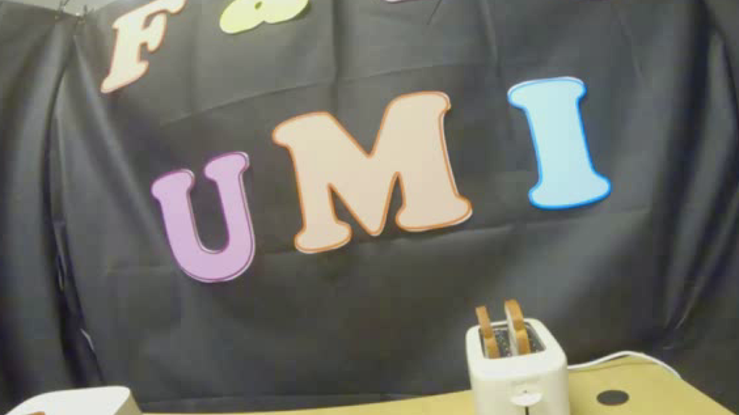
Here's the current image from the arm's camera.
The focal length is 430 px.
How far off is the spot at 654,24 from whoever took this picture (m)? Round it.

Approx. 0.78 meters

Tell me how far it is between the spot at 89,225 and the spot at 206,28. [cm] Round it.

Approx. 63 centimeters

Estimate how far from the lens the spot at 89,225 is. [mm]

Approx. 935 millimeters

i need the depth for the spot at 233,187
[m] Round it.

Approx. 0.89 meters

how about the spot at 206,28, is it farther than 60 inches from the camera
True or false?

False

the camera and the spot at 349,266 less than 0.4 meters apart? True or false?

False

